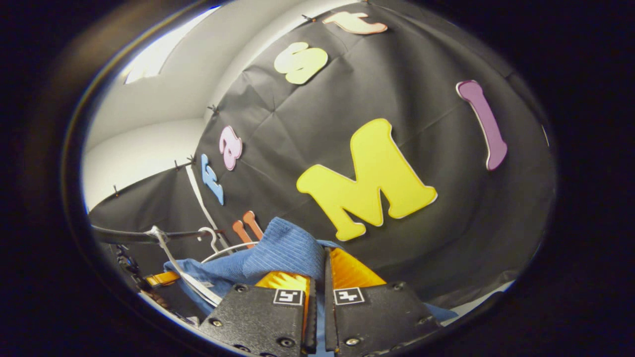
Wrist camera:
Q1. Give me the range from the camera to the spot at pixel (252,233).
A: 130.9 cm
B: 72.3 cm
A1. B

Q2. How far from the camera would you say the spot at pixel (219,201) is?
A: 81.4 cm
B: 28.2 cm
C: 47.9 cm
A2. A

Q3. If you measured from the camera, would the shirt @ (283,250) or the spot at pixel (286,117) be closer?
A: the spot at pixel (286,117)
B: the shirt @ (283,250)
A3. B

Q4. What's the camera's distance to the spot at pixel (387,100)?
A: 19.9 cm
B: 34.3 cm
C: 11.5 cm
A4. B

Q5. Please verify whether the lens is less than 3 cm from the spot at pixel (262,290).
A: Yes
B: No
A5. B

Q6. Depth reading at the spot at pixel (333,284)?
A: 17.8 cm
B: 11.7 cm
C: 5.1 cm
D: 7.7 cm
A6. D

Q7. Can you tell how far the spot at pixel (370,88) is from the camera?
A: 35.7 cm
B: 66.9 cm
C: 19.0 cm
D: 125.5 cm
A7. A

